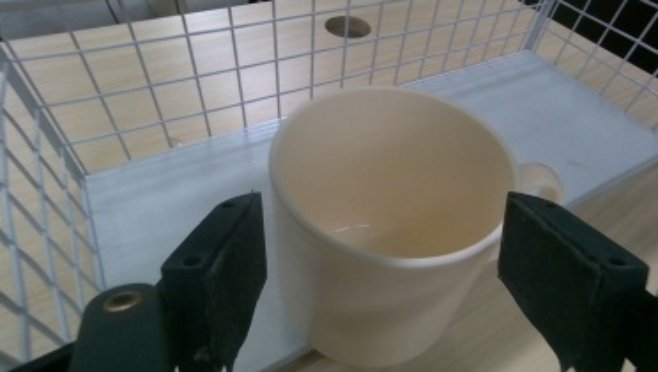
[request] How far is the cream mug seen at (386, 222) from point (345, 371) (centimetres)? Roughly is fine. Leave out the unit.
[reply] 8
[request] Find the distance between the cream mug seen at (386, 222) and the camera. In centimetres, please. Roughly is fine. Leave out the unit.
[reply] 21
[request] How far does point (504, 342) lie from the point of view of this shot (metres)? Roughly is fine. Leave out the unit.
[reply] 0.19
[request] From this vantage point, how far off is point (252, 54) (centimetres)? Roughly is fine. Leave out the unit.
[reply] 36
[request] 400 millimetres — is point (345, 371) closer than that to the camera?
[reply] yes
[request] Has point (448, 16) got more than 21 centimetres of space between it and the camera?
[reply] yes
